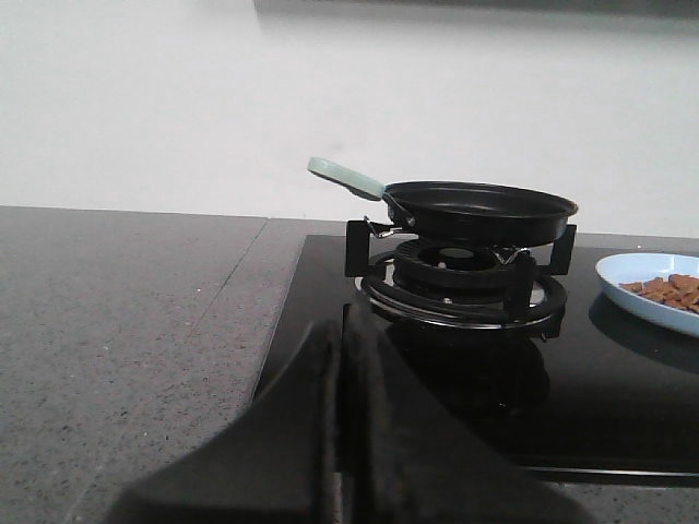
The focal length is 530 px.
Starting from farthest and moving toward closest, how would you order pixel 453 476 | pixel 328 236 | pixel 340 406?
pixel 328 236, pixel 340 406, pixel 453 476

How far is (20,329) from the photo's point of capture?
388 millimetres

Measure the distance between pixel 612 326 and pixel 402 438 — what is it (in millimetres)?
406

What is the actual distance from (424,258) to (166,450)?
26.3cm

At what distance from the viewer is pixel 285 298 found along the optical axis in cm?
45.9

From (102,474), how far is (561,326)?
1.079 feet

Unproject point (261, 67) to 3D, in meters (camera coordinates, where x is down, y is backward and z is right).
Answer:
(-0.222, -0.697, -0.115)

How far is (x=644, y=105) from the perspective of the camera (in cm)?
70.8

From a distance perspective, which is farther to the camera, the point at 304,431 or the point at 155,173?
the point at 155,173

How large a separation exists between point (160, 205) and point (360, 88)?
322mm

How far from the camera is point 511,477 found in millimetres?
63

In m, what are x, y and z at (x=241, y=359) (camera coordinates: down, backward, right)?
(0.081, -0.356, -0.072)

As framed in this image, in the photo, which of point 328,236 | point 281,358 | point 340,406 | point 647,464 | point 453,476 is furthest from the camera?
point 328,236

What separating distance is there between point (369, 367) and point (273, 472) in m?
0.040

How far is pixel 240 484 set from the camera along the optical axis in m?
0.058

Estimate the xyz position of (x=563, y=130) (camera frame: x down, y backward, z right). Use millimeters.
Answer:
(-143, -718, 283)

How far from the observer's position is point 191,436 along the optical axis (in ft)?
0.910

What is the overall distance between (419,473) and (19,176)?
82.8cm

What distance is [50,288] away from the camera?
0.467 metres

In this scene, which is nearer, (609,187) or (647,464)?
(647,464)

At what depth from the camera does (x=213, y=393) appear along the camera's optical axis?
1.034 ft

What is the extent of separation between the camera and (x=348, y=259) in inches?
17.98

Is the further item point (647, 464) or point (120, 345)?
point (120, 345)
